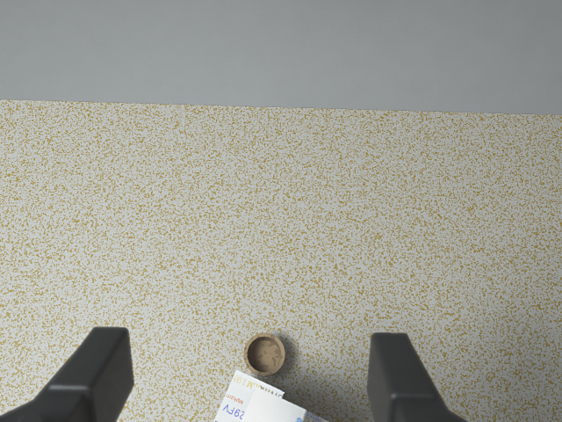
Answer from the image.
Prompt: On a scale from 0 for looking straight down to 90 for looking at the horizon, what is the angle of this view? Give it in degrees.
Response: 23

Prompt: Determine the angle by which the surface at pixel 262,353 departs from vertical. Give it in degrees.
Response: 90

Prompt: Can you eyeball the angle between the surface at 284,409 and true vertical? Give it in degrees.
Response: 70

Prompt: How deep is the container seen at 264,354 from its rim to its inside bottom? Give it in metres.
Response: 0.020

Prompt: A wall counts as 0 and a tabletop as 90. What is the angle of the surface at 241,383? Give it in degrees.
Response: 90

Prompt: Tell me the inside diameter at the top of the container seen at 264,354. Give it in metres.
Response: 0.027

